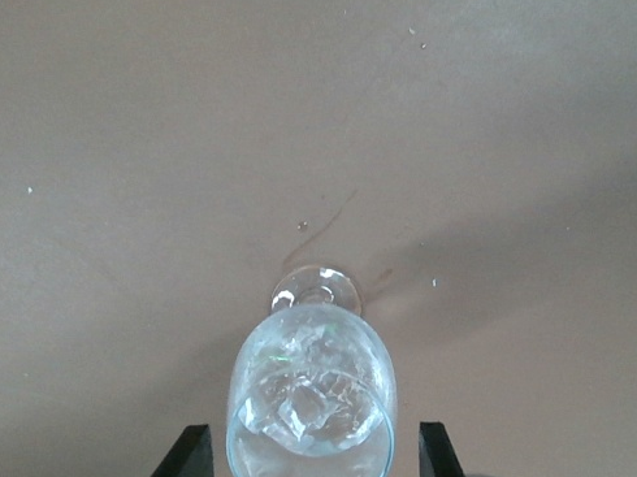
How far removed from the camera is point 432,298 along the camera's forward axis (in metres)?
0.38

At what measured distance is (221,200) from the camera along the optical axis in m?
0.38

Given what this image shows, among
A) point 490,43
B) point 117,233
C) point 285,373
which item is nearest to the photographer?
point 285,373

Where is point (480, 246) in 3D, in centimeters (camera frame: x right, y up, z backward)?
(12.3, -0.6, -37.5)

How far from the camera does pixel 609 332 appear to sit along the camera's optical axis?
0.38 metres

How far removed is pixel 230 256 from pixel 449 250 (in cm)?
16.4

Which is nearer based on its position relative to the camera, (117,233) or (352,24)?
(352,24)

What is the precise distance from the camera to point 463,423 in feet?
1.29

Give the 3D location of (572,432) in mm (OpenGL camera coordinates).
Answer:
(209, -159, -393)

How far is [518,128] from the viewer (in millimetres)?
363

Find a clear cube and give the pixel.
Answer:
[319,402]

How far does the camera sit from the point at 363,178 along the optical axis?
1.217 feet

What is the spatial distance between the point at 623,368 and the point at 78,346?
16.95 inches

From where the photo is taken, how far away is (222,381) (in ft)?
1.29

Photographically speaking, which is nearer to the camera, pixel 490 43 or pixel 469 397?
pixel 490 43

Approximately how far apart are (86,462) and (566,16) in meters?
0.50

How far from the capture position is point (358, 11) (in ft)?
1.17

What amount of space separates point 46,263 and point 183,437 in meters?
0.29
